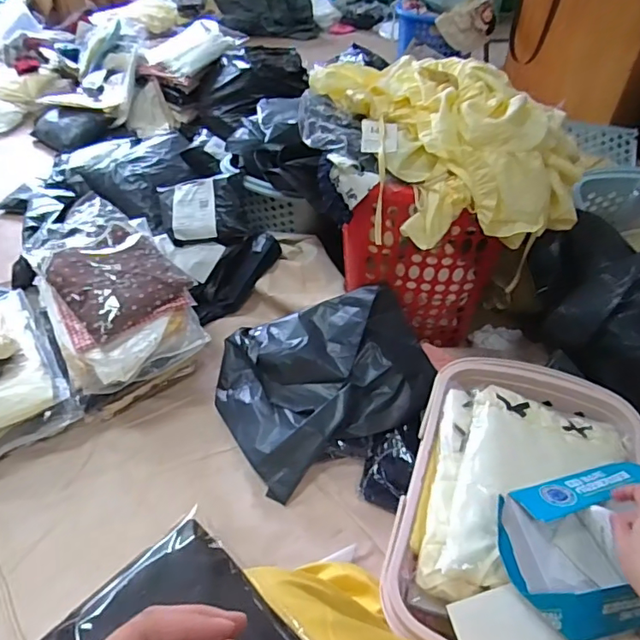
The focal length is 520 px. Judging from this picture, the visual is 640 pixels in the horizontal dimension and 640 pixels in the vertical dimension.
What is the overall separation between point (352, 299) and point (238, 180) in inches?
17.23

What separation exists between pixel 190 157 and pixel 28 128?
92.5cm

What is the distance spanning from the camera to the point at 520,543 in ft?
1.919

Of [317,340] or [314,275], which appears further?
[314,275]

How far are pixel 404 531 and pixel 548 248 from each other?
2.197 ft

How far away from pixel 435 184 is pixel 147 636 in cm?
72.0

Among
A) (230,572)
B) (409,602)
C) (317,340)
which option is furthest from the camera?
(317,340)

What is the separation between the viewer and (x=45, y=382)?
929 millimetres

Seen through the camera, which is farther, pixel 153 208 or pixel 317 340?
pixel 153 208

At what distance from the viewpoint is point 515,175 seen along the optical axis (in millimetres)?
769

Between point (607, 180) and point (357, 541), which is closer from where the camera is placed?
point (357, 541)

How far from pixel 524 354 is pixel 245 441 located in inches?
24.80

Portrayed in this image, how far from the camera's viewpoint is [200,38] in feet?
5.902

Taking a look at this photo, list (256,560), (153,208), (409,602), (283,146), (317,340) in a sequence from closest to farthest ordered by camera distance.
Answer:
(409,602) → (256,560) → (317,340) → (283,146) → (153,208)

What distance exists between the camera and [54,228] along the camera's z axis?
1068 millimetres

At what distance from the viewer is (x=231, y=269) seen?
49.12 inches

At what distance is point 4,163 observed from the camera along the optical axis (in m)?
1.711

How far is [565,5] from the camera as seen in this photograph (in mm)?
1399

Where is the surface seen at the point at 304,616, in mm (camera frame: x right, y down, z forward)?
(-13, 235, 415)

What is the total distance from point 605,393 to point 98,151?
138.0cm

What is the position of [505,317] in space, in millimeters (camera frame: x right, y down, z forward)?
(437, -7, 1235)

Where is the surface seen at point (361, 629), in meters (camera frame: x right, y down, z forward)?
(0.034, 0.256, 0.433)

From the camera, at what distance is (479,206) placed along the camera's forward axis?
2.616 ft
